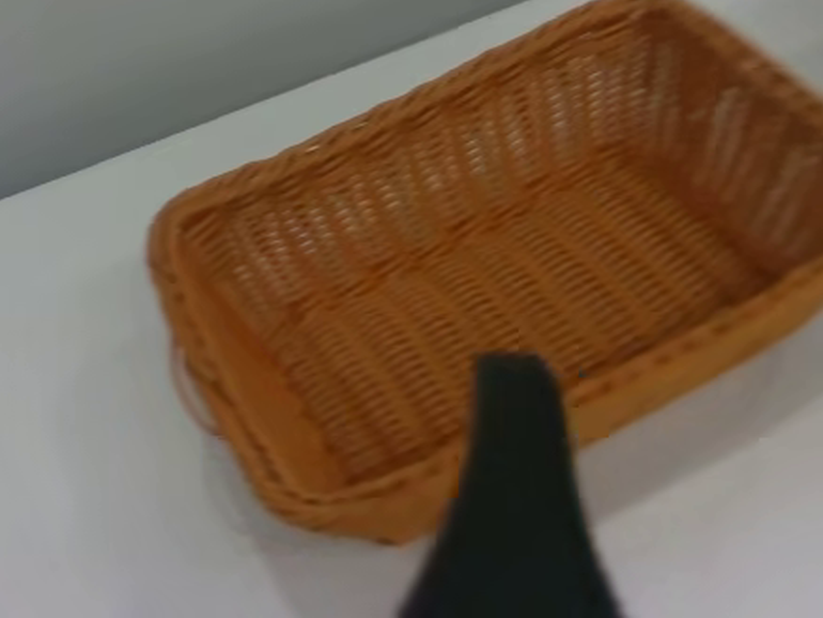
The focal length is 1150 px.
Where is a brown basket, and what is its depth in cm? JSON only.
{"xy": [621, 200], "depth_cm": 59.4}
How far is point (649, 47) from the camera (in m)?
0.59
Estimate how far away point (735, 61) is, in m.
0.54
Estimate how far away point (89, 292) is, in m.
0.63
